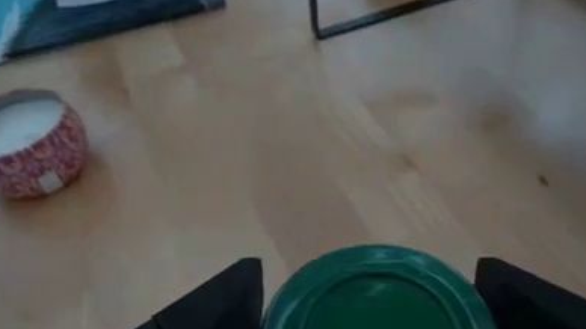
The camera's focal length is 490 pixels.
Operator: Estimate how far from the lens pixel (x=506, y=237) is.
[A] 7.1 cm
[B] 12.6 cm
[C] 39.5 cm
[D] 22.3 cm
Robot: D
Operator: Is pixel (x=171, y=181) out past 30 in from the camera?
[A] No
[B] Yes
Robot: A
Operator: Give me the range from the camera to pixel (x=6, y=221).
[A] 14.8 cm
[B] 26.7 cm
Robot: B
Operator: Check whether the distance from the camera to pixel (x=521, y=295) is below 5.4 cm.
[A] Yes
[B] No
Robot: B
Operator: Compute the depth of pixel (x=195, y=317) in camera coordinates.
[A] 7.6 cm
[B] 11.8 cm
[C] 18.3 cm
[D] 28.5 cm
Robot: A
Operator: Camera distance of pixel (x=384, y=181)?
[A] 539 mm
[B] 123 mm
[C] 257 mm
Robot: C
